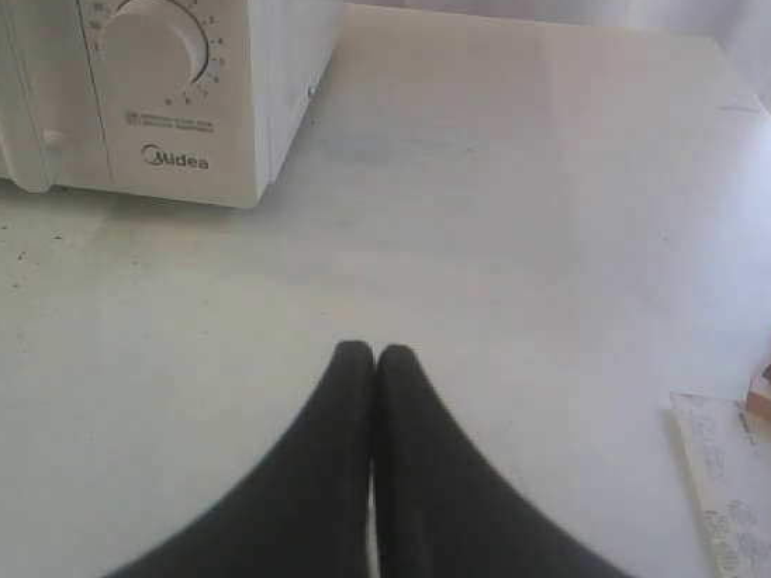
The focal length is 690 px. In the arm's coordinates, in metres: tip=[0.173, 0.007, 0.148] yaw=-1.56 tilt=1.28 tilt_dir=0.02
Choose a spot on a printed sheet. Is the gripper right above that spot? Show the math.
Printed sheet: pixel (743, 480)
Going straight down, the gripper lands: below the picture
Error right in the picture ≈ 0.146 m
Error up in the picture ≈ 0.078 m
Picture right, in the arm's axes = (cos(yaw), sin(yaw)) = (cos(-1.56), sin(-1.56)) = (0.011, -1.000)
Picture up, in the arm's axes = (-sin(yaw), cos(yaw)) = (1.000, 0.011)
Move = error right × picture right + error up × picture up = 0.146 × (0.011, -1.000) + 0.078 × (1.000, 0.011) = (0.080, -0.145) m
New position = tip + move = (0.173, 0.007) + (0.080, -0.145) = (0.253, -0.138) m
Distance to move = √(0.080² + (-0.145)²) = 0.166 m
Lined up (within 0.02 m)? 0.166 ≥ 0.02, so no
